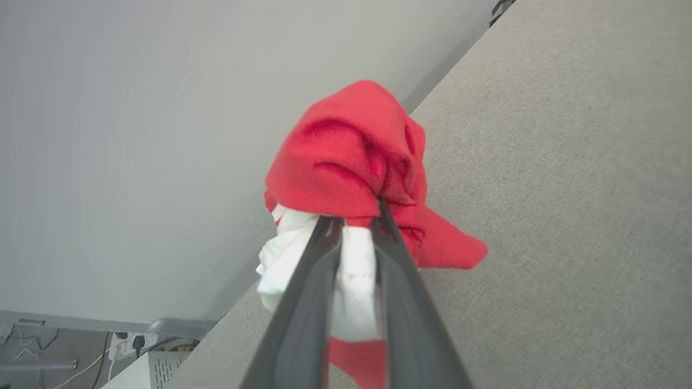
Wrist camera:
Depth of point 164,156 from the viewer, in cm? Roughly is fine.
38 centimetres
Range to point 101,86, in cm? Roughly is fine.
30 centimetres
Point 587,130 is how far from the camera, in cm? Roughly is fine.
29 centimetres
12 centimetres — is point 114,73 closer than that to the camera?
Nope
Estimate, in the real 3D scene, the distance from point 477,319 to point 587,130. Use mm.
245 millimetres
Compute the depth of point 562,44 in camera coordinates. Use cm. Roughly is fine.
36 centimetres
